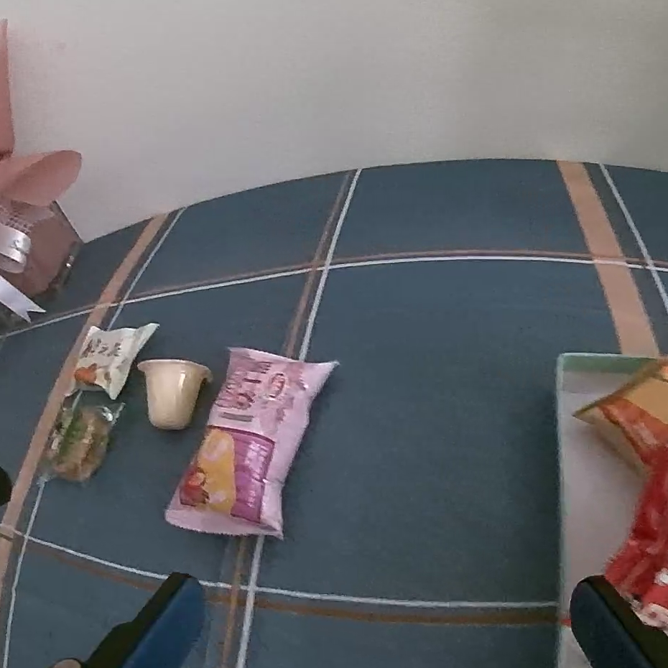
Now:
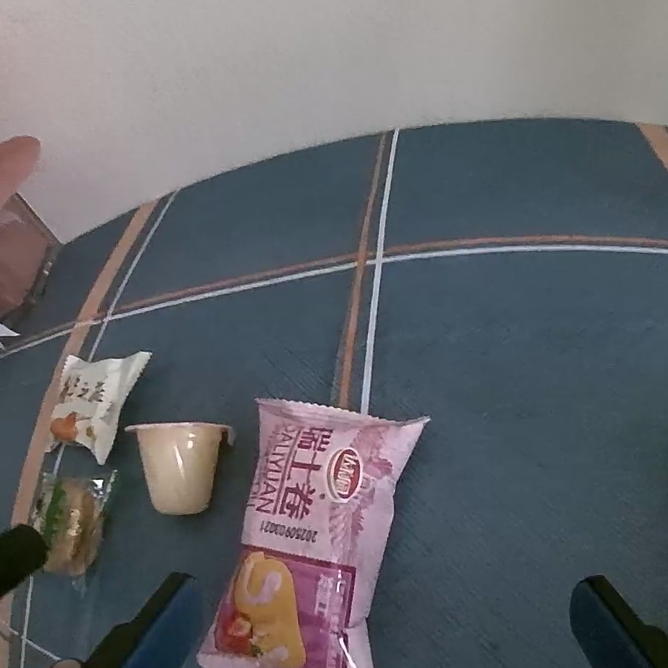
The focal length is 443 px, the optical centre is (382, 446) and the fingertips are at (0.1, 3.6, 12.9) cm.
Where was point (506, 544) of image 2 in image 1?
[382, 444]
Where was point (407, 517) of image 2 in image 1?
[317, 427]
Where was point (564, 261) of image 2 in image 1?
[461, 267]
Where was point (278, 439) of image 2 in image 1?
[237, 367]
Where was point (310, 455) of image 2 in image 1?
[256, 375]
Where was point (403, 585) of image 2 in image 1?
[310, 469]
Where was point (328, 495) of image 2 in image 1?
[263, 396]
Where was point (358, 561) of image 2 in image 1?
[277, 438]
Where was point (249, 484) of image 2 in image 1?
[216, 395]
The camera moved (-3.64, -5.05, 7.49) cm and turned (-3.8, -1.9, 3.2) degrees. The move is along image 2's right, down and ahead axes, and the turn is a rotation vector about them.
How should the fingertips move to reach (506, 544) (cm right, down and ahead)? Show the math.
Match in image 1: (382, 444)
Lens distortion: small
Without the rotation = (382, 444) rotated by (3.8, 1.9, -3.2) degrees = (396, 414)
Parallax in y = 414 - 544 = -130 px
Pixels from centre = 414 - 446 = -32 px
Depth = (focal length · move down - pixels from centre · move ahead) / parallax = (443 · (-5.05) - (-32) · 7.49) / (-130) = (-2237.15 - (-239.68)) / (-130) = -1997.47 / (-130) = 15.4 cm
Right of the camera ≈ 4.5 cm
Down from the camera ≈ 3.5 cm
From the fingertips = (right, down, depth) - fingertips = (4.5, 3.5, 15.4) - (0.1, 3.6, 12.9) = (4.4, -0.1, 2.5) cm
Between the fingers? no
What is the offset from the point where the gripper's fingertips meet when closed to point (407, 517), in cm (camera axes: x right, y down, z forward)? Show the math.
Match in image 1: (317, 427)
Lens distortion: small
Without the rotation = (317, 427) rotated by (3.8, 1.9, -3.2) degrees = (330, 401)
Parallax in y = 401 - 517 = -116 px
Pixels from centre = 401 - 446 = -45 px
Depth = (focal length · move down - pixels from centre · move ahead) / parallax = (443 · (-5.05) - (-45) · 7.49) / (-116) = (-2237.15 - (-337.05)) / (-116) = -1900.1 / (-116) = 16.4 cm
Right of the camera = (x - centre x) · depth / focal length = (407 - 382) · 16.4 / 443 = 0.9 cm
Down from the camera = (y - centre y) · depth / focal length = (517 - 446) · 16.4 / 443 = 2.6 cm
From the fingertips = (right, down, depth) - fingertips = (0.9, 2.6, 16.4) - (0.1, 3.6, 12.9) = (0.8, -1.0, 3.5) cm
Between the fingers? no
